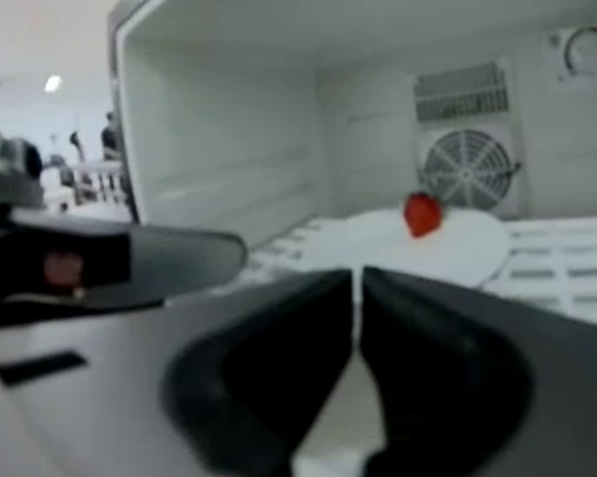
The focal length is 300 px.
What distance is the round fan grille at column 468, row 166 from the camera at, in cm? 23.3
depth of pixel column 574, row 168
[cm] 18.3
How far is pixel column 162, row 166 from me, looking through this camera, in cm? 21.4
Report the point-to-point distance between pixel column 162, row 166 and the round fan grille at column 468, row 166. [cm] 24.9
